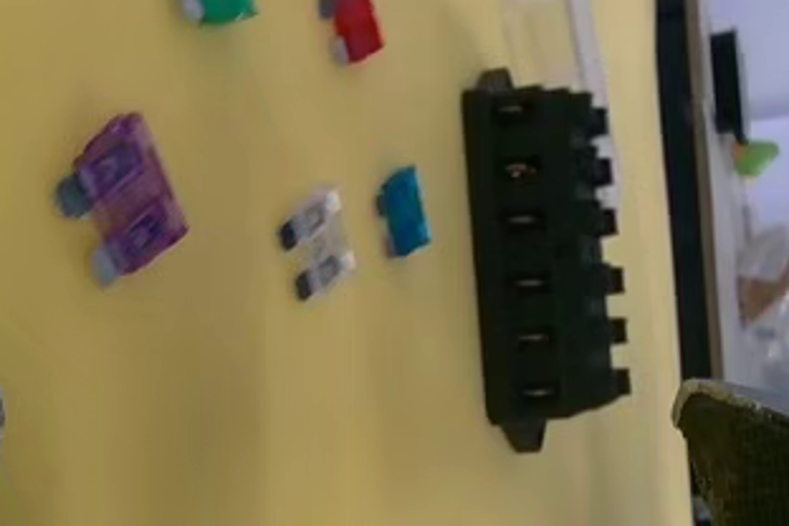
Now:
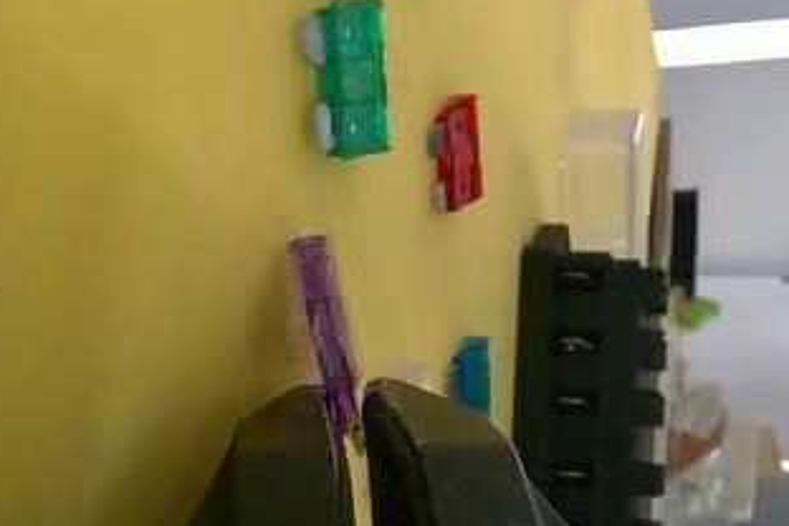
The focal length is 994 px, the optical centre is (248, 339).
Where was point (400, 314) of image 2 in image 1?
[312, 151]
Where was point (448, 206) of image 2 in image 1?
[350, 56]
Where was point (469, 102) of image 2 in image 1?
out of view
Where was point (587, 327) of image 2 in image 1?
[528, 153]
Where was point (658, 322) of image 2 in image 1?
[595, 140]
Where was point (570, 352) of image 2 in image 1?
[516, 178]
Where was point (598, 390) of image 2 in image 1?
[543, 207]
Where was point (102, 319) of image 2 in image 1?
[13, 149]
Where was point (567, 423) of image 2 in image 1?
[519, 240]
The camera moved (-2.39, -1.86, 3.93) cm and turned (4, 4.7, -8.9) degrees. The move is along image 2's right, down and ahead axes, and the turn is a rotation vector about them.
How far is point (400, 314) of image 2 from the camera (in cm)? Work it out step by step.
In image 1: (312, 151)
Lens distortion: small
With the camera's turn undone = (312, 151) rotated by (-4, -4.7, 8.9) degrees = (253, 228)
Parallax in x = 253 − 400 = -147 px
Pixels from centre = 253 − 248 = 5 px
Depth = (focal length × move right − pixels from centre × move ahead) / parallax = (994 × (-2.39) − 5 × 3.93) / (-147) = (-2375.66 − 19.65) / (-147) = -2395.31 / (-147) = 16.3 cm
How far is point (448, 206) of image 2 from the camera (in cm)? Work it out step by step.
In image 1: (350, 56)
Lens distortion: small
With the camera's turn undone = (350, 56) rotated by (-4, -4.7, 8.9) degrees = (304, 143)
Parallax in x = 304 − 448 = -144 px
Pixels from centre = 304 − 248 = 56 px
Depth = (focal length × move right − pixels from centre × move ahead) / parallax = (994 × (-2.39) − 56 × 3.93) / (-144) = (-2375.66 − 220.08) / (-144) = -2595.74 / (-144) = 18.0 cm
